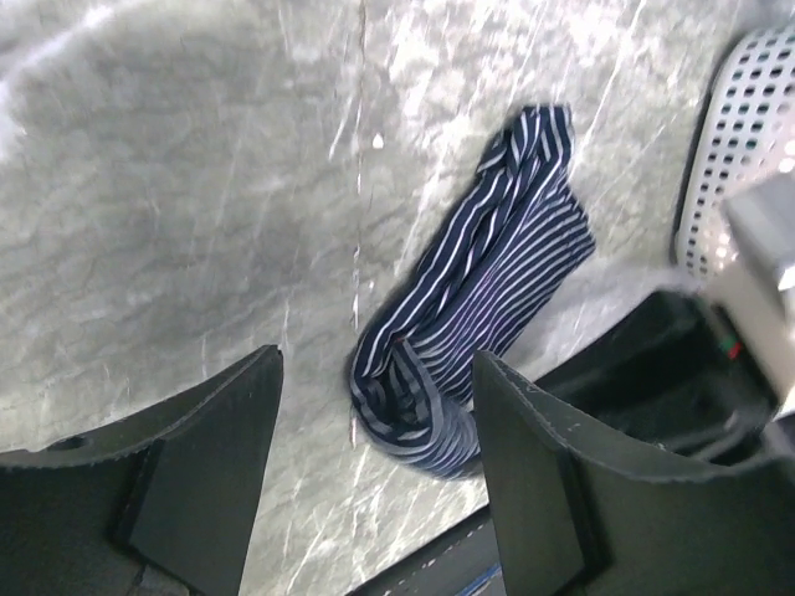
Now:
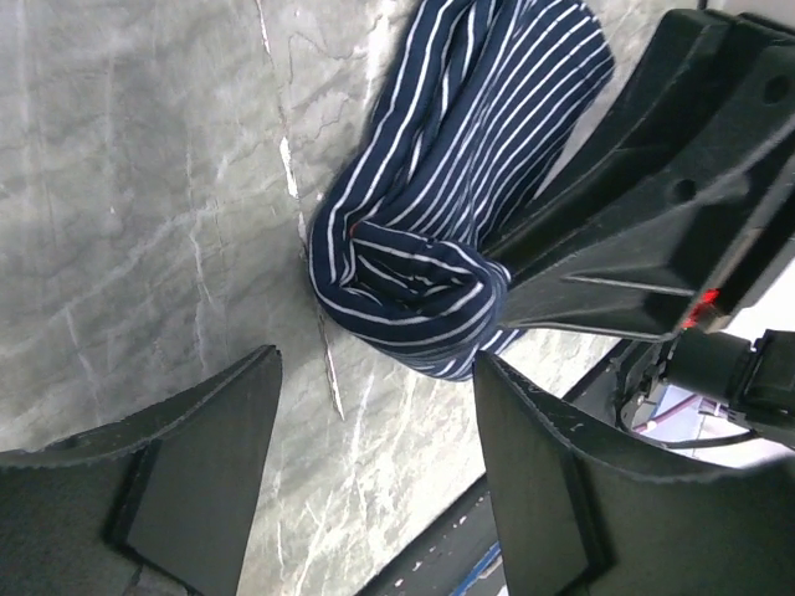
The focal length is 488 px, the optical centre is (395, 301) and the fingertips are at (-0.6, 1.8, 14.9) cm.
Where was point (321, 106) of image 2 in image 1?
[384, 226]
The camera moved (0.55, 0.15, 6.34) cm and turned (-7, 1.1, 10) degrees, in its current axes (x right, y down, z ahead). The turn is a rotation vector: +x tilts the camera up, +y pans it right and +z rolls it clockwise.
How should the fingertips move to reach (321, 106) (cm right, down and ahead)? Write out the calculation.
Match in image 1: (384, 226)
Lens distortion: small
Without the rotation = (384, 226) rotated by (7, -1.1, -10) degrees = (356, 168)
Parallax in y = 168 - 106 = 62 px
Pixels from centre = 168 - 301 = -133 px
Depth = (focal length * move down - pixels from centre * move ahead) / parallax = (488 * 0.15 - (-133) * 6.34) / 62 = (73.2 - (-843.22)) / 62 = 916.42 / 62 = 14.8 cm
Right of the camera = (x - centre x) * depth / focal length = (321 - 395) * 14.8 / 488 = -2.2 cm
Down from the camera = (y - centre y) * depth / focal length = (106 - 301) * 14.8 / 488 = -5.9 cm
Offset = (right, down, depth) - fingertips = (-2.2, -5.9, 14.8) - (-0.6, 1.8, 14.9) = (-1.6, -7.7, -0.1) cm
Between the fingers? no
